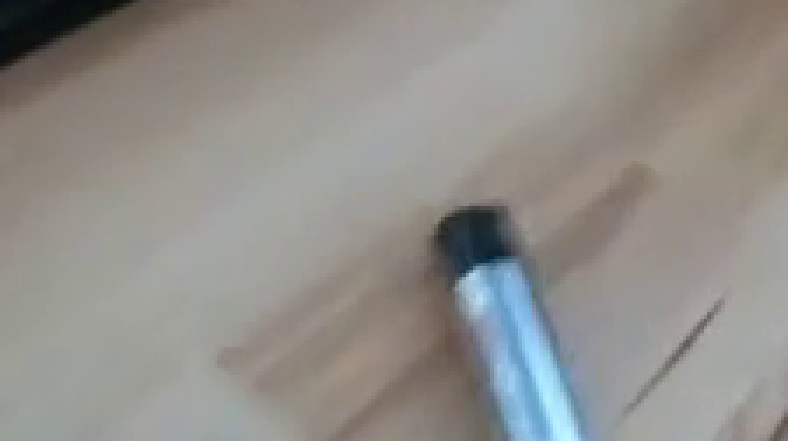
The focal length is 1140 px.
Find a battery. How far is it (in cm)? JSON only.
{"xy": [502, 358], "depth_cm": 17.2}
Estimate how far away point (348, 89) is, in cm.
21.7
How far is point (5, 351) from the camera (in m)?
0.170
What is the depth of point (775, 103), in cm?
23.7
